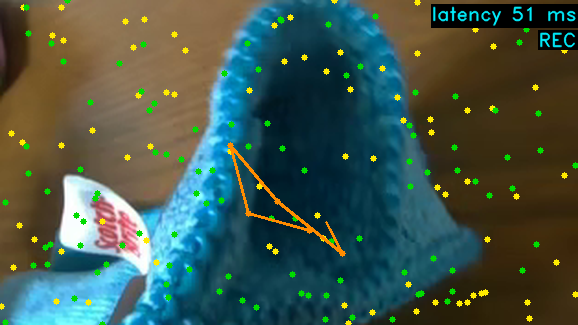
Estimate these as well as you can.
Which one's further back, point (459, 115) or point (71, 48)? Point (71, 48)
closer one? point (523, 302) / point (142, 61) Point (523, 302)
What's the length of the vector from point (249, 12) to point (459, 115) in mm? 110 mm
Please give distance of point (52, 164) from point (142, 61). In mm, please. 86 mm
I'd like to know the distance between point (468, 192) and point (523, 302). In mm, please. 32 mm
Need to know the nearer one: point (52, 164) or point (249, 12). Point (249, 12)
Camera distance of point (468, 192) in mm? 186 mm
